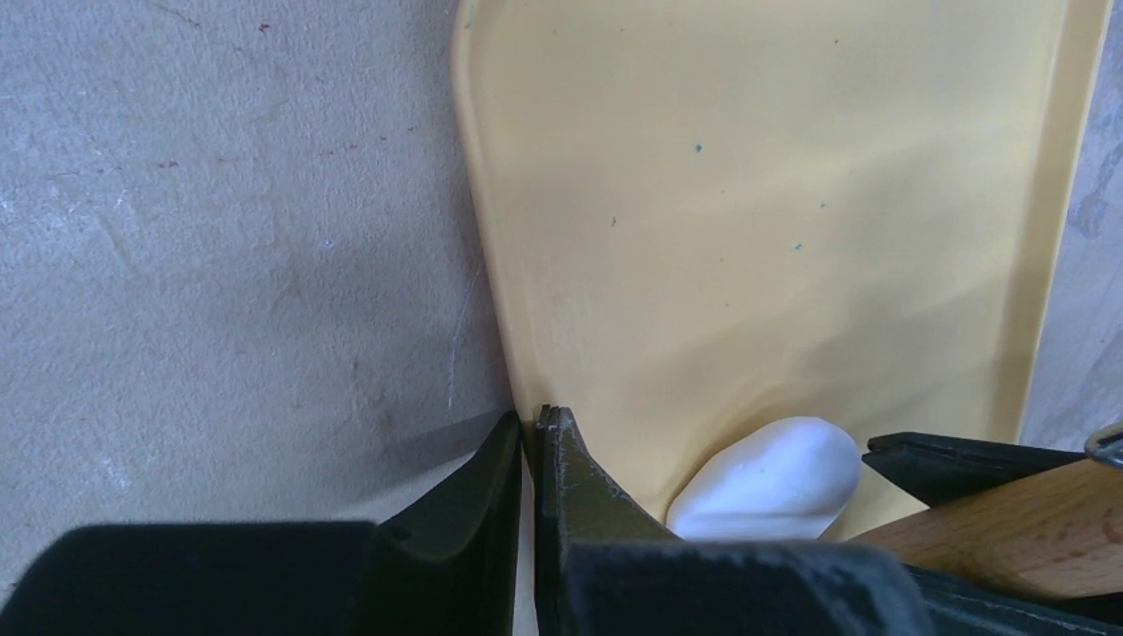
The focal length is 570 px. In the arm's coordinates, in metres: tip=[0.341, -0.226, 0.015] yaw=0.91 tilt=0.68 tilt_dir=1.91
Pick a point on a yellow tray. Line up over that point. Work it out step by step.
Yellow tray: at (770, 172)
Spot straight below the gripper: (535, 411)
Error right in the picture: about 0.071 m
Error up in the picture: about 0.062 m
Picture right, in the arm's axes = (cos(yaw), sin(yaw)) = (cos(0.91), sin(0.91)) = (0.614, 0.790)
Picture up, in the arm's axes = (-sin(yaw), cos(yaw)) = (-0.790, 0.614)
Move = error right * picture right + error up * picture up = 0.071 * (0.614, 0.790) + 0.062 * (-0.790, 0.614) = (-0.005, 0.094) m
Target = tip + move = (0.341, -0.226) + (-0.005, 0.094) = (0.336, -0.132) m
Distance to move = sqrt((-0.005)^2 + 0.094^2) = 0.094 m
Lined up before the move (within 0.02 m)? 0.094 >= 0.02, so no
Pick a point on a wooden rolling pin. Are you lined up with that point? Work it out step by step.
Wooden rolling pin: at (1026, 537)
Spot straight below the gripper: (535, 411)
Error right in the picture: about 0.082 m
Error up in the picture: about -0.011 m
Picture right, in the arm's axes = (cos(yaw), sin(yaw)) = (cos(0.91), sin(0.91)) = (0.614, 0.790)
Picture up, in the arm's axes = (-sin(yaw), cos(yaw)) = (-0.790, 0.614)
Move = error right * picture right + error up * picture up = 0.082 * (0.614, 0.790) + (-0.011) * (-0.790, 0.614) = (0.059, 0.058) m
Target = tip + move = (0.341, -0.226) + (0.059, 0.058) = (0.400, -0.168) m
Distance to move = sqrt(0.059^2 + 0.058^2) = 0.083 m
Lined up (within 0.02 m)? 0.083 >= 0.02, so no
